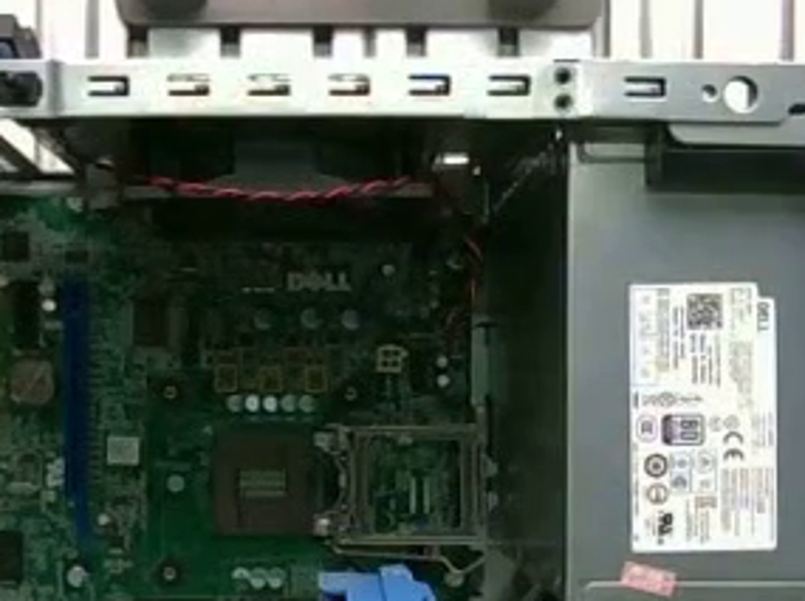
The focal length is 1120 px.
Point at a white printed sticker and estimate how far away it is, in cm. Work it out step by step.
Location: (701, 337)
Edges: (703, 283), (703, 548)
Size in pixels = 548 - 283 = 265 px
Real size ≈ 7.7 cm
Distance from the camera = focal length × real size / size in pixels = 1120 × 7.7 / 265 = 32.5 cm
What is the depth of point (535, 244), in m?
0.367
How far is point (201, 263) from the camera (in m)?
0.461
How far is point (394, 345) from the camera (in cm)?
46.0
